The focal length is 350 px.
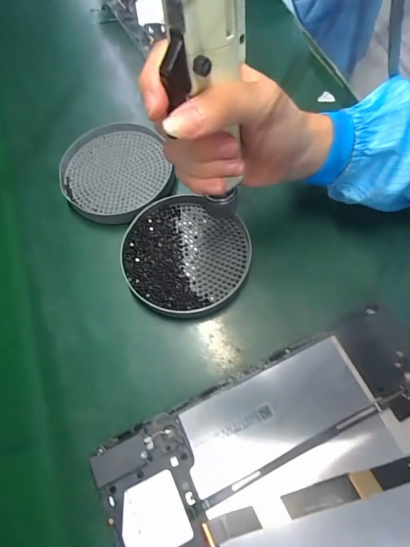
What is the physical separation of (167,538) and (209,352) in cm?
12.7

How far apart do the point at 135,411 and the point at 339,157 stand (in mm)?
253

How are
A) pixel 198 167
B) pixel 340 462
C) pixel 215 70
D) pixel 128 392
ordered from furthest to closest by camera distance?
pixel 128 392, pixel 340 462, pixel 198 167, pixel 215 70

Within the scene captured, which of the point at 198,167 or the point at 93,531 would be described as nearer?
the point at 198,167

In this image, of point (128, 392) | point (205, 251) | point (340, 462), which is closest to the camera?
point (340, 462)

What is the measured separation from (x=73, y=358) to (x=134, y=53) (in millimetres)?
394

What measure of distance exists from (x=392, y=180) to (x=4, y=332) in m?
0.344

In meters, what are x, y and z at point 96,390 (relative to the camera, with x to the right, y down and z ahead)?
(-0.088, 0.095, 0.284)

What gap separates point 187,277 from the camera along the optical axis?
1.013 feet

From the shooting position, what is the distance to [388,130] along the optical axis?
0.254 m

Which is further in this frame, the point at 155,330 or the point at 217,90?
the point at 155,330

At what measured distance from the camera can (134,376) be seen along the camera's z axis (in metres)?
0.288

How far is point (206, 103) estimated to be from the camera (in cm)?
18.1

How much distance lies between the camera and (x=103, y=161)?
1.202 ft

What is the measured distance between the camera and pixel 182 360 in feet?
0.967

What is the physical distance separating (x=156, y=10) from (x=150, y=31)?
87 mm

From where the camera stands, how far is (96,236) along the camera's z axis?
1.115 ft

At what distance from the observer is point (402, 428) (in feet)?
0.788

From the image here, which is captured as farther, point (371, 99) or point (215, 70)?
point (371, 99)

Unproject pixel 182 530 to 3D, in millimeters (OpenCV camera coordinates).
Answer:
(-14, 164, 225)

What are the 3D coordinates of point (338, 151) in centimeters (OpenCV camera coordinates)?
(10.2, -9.3, 26.2)

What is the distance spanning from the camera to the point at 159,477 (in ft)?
0.782

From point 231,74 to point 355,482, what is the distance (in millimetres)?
264
